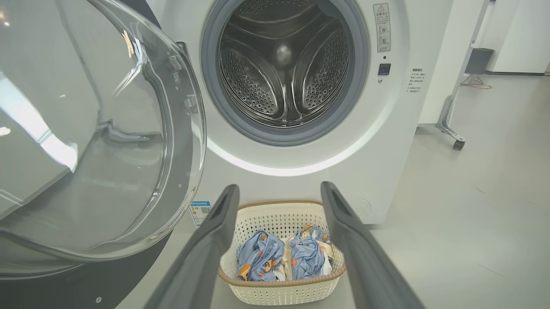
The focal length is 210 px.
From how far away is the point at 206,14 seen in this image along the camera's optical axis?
368mm

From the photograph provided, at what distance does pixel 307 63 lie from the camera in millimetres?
434

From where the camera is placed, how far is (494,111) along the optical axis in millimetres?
1479

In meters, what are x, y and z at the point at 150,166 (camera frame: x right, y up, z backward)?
(-0.169, -0.003, -0.278)

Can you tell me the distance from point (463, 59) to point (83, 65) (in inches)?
55.20

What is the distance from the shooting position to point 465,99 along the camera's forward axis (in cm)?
172.0

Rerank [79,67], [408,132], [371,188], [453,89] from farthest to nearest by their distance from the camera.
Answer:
1. [453,89]
2. [371,188]
3. [408,132]
4. [79,67]

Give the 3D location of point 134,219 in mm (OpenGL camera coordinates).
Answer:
(-166, -65, -240)

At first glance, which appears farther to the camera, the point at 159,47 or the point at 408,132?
the point at 408,132

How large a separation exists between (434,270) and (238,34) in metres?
0.73

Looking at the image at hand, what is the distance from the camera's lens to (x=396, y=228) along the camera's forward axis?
651mm

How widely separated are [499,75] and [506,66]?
154mm

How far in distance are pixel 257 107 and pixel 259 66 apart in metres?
0.09

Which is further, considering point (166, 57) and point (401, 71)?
point (401, 71)

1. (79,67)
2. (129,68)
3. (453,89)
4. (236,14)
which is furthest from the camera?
(453,89)

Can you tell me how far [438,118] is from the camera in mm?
1133

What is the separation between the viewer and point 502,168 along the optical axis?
89.0cm

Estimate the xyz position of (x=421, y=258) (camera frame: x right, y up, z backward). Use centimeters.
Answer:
(40.0, -26.0, -56.5)

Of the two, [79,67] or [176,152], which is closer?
[79,67]

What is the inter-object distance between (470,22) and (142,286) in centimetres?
159.0

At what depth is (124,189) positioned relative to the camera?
0.800ft

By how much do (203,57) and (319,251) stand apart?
0.50 m

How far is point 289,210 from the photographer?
0.58 meters
